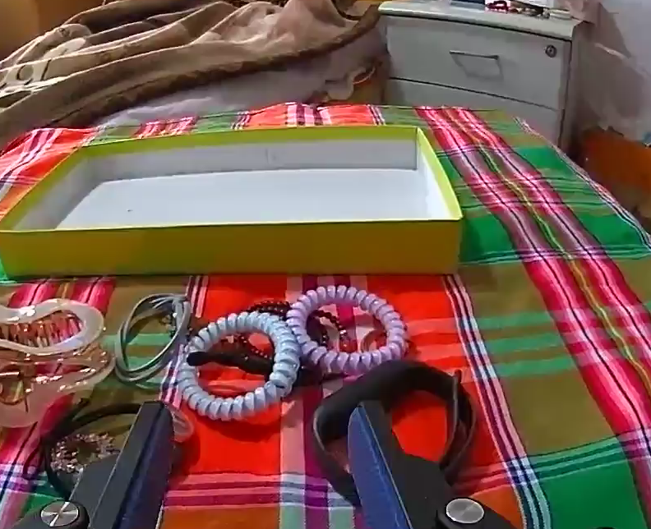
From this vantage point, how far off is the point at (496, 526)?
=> about 0.073 metres
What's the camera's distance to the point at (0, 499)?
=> about 0.149 metres
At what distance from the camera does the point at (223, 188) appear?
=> about 0.367 metres
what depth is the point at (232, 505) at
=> about 0.158 metres
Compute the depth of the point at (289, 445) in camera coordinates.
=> about 0.180 metres
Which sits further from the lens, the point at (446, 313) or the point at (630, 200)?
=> the point at (630, 200)
